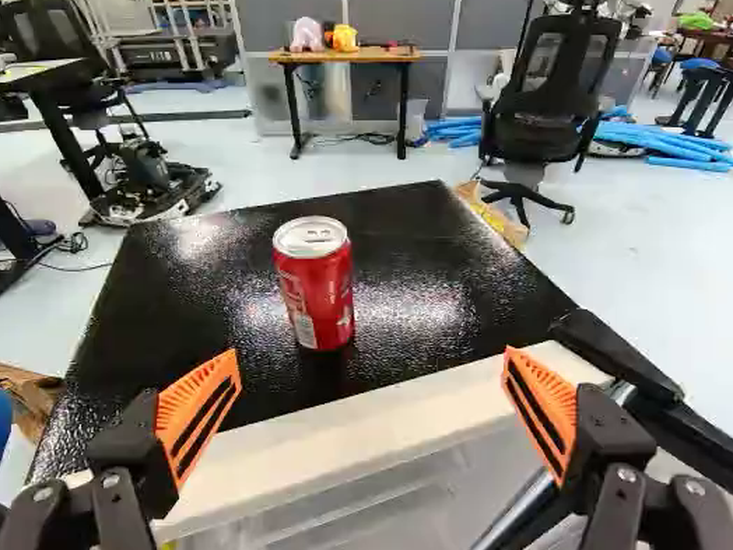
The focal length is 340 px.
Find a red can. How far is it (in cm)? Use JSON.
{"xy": [314, 281], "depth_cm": 24.2}
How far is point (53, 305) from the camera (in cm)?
145.4
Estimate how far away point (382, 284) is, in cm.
35.8
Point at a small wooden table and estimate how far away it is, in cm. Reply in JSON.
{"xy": [346, 55], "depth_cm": 221.6}
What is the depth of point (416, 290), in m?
0.35
